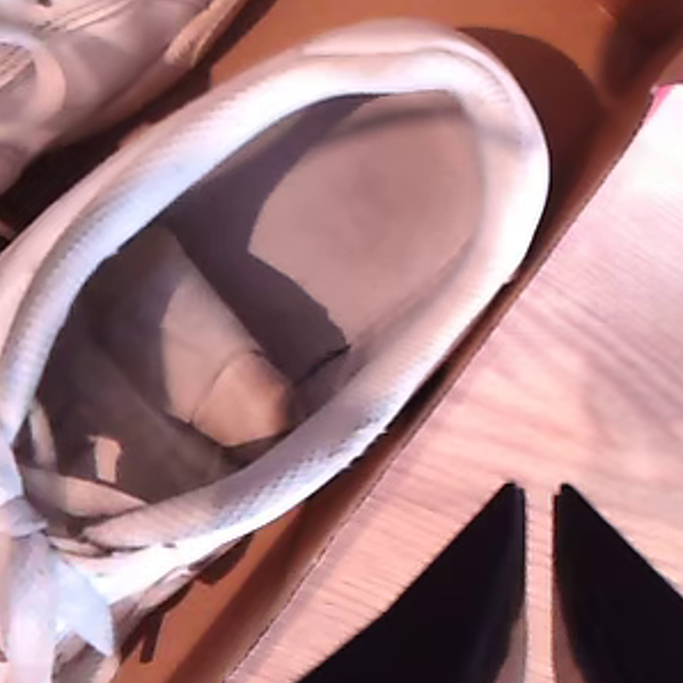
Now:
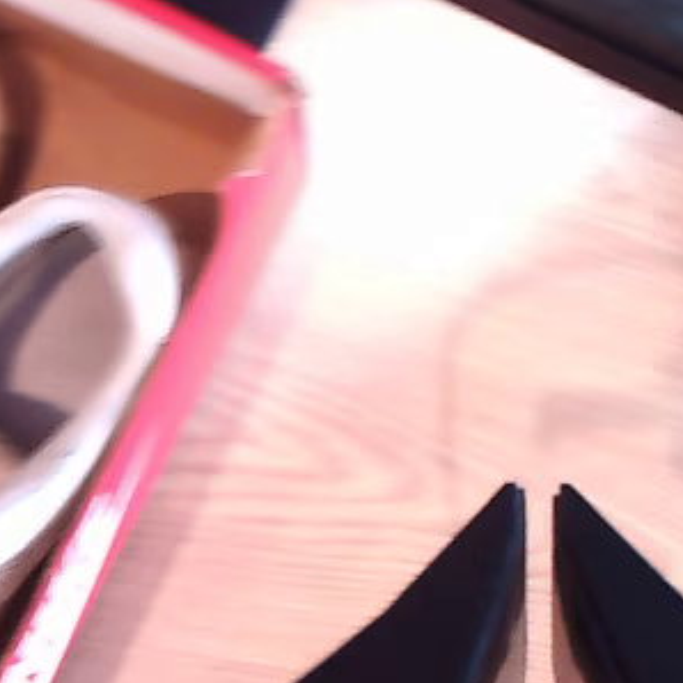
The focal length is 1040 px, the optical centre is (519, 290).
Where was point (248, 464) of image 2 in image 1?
[495, 398]
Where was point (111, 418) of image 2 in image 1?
[420, 379]
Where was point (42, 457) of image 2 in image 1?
[328, 415]
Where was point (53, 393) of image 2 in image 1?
[296, 267]
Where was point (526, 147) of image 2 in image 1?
out of view
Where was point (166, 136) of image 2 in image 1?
out of view
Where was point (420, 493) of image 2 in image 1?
out of view
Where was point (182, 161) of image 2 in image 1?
out of view
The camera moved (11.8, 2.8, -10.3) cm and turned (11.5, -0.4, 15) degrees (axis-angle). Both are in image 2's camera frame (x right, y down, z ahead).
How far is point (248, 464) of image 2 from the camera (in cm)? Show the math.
Same point in image 1: (495, 398)
Lens distortion: small
Corrected for the turn = (495, 398) rotated by (-11.5, 0.4, -15) degrees = (559, 616)
Parallax in x = 559 - 248 = 311 px
Pixels from centre = 559 - 519 = 40 px
Depth = (focal length * move right - pixels from centre * move ahead) / parallax = (1040 * 11.8 - 40 * (-10.3)) / 311 = (12272 - (-412)) / 311 = 12684 / 311 = 40.8 cm
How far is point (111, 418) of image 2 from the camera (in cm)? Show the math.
Same point in image 1: (420, 379)
Lens distortion: small
Corrected for the turn = (420, 379) rotated by (-11.5, 0.4, -15) degrees = (479, 616)
Parallax in x = 479 - 111 = 368 px
Pixels from centre = 479 - 519 = -40 px
Depth = (focal length * move right - pixels from centre * move ahead) / parallax = (1040 * 11.8 - (-40) * (-10.3)) / 368 = (12272 - 412) / 368 = 11860 / 368 = 32.2 cm
